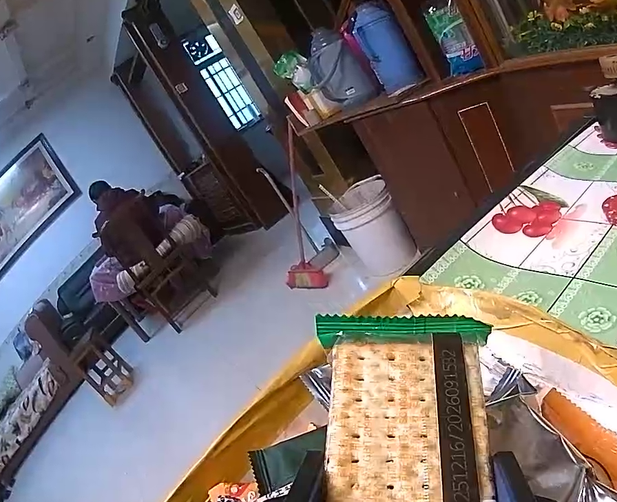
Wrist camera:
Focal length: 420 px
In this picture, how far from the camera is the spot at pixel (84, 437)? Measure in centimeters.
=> Roughly 264.6 centimeters.
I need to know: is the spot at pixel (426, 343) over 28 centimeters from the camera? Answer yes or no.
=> No.
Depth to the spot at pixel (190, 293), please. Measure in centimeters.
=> Roughly 331.2 centimeters.
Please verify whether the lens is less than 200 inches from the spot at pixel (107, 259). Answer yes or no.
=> Yes.
